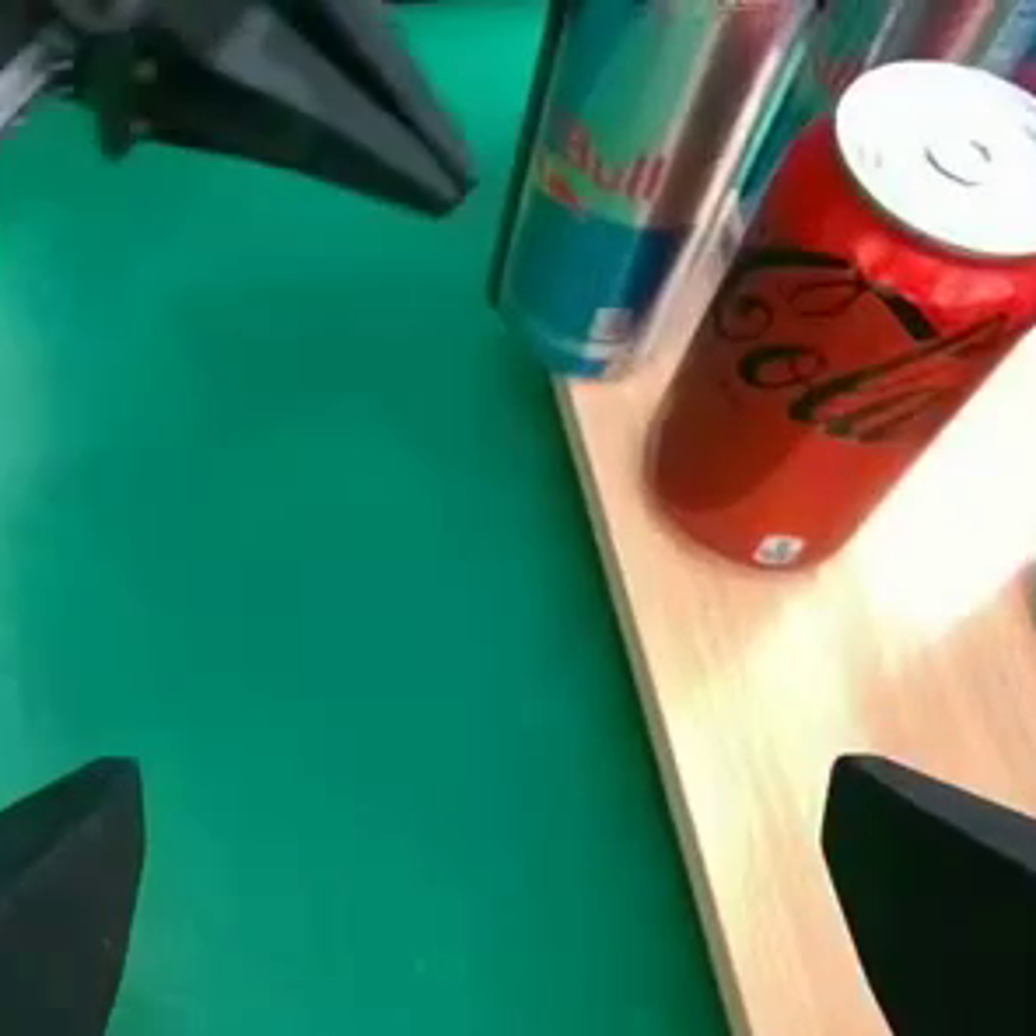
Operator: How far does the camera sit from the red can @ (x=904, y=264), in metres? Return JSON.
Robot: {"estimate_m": 0.224}
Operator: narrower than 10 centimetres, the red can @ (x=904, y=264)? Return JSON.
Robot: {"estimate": true}
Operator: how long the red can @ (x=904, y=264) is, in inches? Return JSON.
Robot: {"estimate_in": 5.0}
